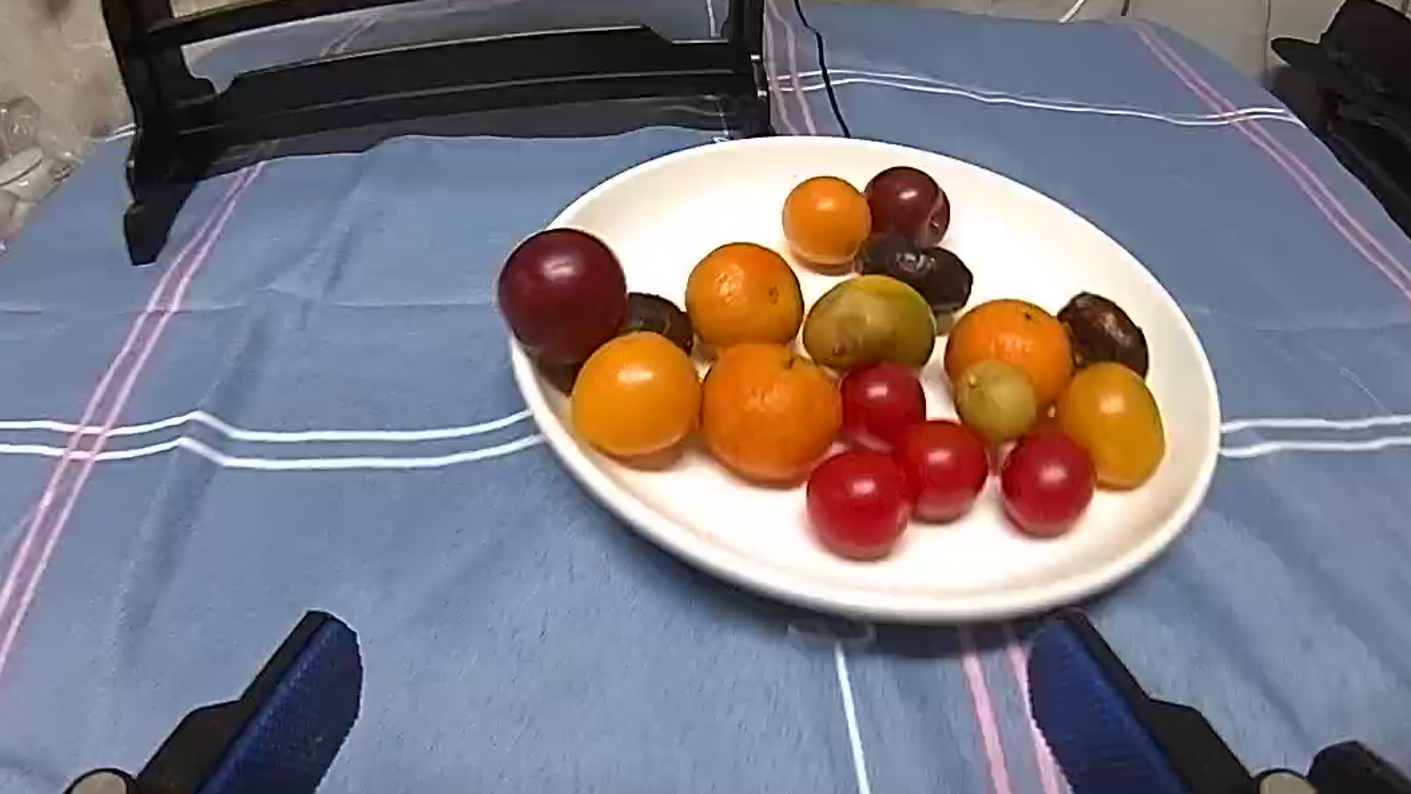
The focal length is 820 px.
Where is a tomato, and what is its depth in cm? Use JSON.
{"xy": [855, 493], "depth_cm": 21.9}
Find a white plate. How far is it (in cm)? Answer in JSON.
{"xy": [671, 210], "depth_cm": 34.5}
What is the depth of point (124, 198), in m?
0.408
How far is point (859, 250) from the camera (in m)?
0.301
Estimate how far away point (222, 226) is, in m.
0.377
